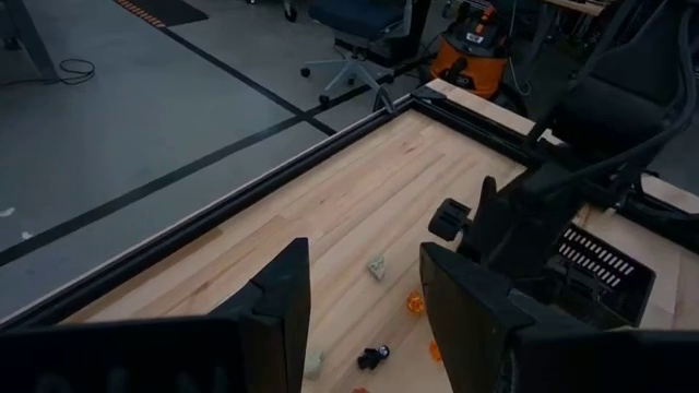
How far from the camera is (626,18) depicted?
2.212 m

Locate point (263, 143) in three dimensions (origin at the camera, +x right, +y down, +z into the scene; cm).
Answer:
(-50.5, -32.4, 202.5)

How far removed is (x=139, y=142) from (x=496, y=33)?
92.32 inches

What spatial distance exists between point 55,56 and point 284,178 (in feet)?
9.200

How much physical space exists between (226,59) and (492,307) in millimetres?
3036

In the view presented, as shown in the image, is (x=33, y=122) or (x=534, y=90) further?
(x=534, y=90)

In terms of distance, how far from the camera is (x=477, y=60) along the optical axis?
2.380 meters

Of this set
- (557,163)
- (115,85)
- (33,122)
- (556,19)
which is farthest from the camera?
(556,19)

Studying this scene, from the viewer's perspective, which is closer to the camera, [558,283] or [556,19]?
[558,283]

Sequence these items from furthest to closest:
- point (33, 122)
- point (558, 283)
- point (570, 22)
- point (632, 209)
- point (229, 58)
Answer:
1. point (570, 22)
2. point (229, 58)
3. point (33, 122)
4. point (632, 209)
5. point (558, 283)

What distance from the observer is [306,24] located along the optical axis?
3503 mm

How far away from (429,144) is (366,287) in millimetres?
357

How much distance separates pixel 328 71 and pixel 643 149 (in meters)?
2.775

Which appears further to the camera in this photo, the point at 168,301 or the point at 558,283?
the point at 168,301

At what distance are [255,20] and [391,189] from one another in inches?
135.14

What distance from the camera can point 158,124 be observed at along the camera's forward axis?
200.8 cm

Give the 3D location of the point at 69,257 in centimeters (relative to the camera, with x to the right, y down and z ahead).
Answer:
(-107.6, 21.7, 133.2)

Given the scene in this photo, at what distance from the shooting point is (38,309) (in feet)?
1.149

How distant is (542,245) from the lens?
0.266 m

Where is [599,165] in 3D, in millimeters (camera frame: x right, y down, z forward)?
(178, -25, 253)

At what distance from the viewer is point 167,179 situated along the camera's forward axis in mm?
1713

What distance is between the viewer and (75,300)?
14.37 inches

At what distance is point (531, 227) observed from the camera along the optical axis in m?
0.261
